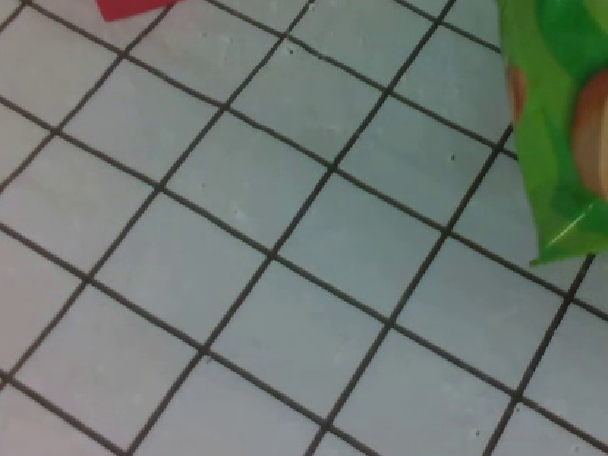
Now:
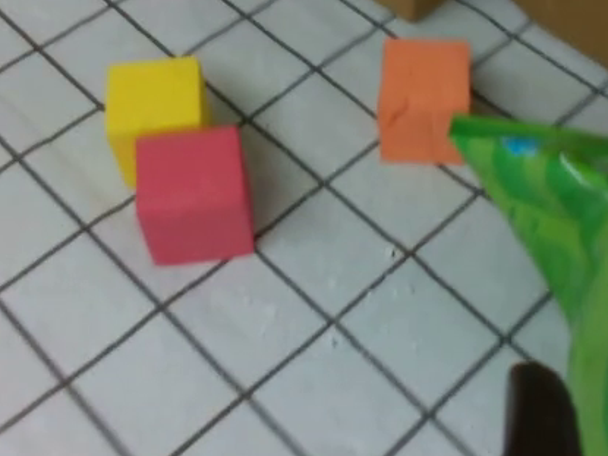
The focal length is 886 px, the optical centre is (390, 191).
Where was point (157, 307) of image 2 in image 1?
[119, 55]
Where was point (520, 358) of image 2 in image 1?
[454, 33]
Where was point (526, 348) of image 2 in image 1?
[457, 25]
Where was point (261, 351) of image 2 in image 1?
[227, 71]
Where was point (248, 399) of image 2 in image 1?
[227, 110]
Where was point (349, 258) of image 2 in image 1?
out of view
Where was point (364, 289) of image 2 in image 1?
[304, 5]
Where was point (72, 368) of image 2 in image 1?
[58, 119]
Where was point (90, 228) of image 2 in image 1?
[30, 1]
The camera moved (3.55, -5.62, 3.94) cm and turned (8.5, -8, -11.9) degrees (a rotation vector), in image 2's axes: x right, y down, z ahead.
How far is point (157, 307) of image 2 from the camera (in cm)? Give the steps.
Same point in image 1: (119, 55)
Lens distortion: small
Without the rotation = (119, 55) rotated by (-8.5, 8, 11.9) degrees = (271, 151)
Disparity in y = 151 - 307 = -156 px
Pixels from centre = 151 - 191 = -40 px
Depth = (focal length · move down - pixels from centre · move ahead) / disparity = (886 · (-5.62) - (-40) · 3.94) / (-156) = (-4979.32 - (-157.6)) / (-156) = -4821.72 / (-156) = 30.9 cm
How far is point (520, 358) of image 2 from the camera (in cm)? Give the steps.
Same point in image 1: (454, 33)
Lens distortion: small
Without the rotation = (454, 33) rotated by (-8.5, 8, 11.9) degrees = (596, 193)
Disparity in y = 193 - 358 = -165 px
Pixels from centre = 193 - 191 = 2 px
Depth = (focal length · move down - pixels from centre · move ahead) / disparity = (886 · (-5.62) - 2 · 3.94) / (-165) = (-4979.32 - 7.88) / (-165) = -4987.2 / (-165) = 30.2 cm
